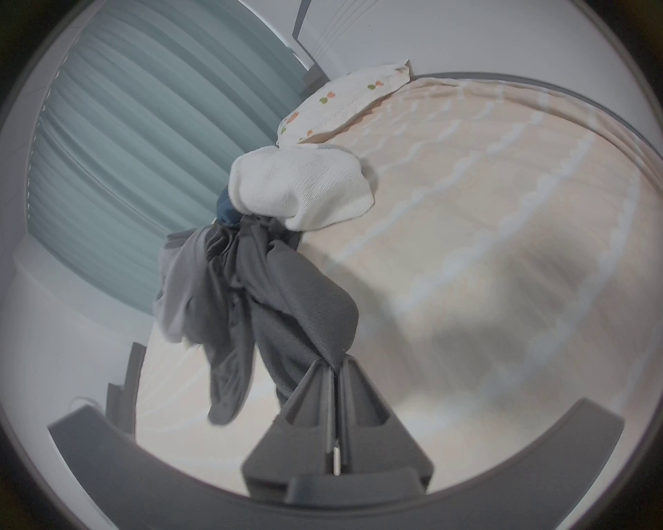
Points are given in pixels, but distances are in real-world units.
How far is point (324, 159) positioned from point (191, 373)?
44.0 cm

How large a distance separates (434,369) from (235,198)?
248 millimetres

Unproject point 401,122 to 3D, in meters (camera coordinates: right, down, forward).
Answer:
(0.125, -0.252, 0.251)

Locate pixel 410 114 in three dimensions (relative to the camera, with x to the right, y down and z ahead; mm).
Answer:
(146, -276, 250)

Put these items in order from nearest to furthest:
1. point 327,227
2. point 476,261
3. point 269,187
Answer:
point 476,261, point 269,187, point 327,227

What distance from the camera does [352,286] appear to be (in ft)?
0.506

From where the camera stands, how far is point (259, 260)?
0.195 meters

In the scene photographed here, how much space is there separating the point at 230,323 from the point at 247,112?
54.73 inches

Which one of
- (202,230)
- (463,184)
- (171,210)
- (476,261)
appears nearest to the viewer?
(476,261)

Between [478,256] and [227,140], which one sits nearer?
[478,256]

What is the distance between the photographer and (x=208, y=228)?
0.937 feet

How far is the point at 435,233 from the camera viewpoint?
12.9 centimetres

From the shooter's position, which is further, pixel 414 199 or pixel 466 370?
pixel 414 199

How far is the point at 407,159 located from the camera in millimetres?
192

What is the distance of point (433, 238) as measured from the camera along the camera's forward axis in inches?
5.07

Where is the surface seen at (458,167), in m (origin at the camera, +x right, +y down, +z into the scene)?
(0.129, -0.099, 0.143)

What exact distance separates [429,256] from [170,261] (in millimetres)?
384

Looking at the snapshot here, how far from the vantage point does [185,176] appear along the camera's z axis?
104.6 cm

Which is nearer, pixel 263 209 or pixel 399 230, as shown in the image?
pixel 399 230

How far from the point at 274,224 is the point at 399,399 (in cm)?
22.2

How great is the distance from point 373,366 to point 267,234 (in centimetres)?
18.5

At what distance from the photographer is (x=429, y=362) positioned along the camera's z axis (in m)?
0.091

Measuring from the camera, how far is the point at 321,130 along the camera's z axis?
38.0 centimetres
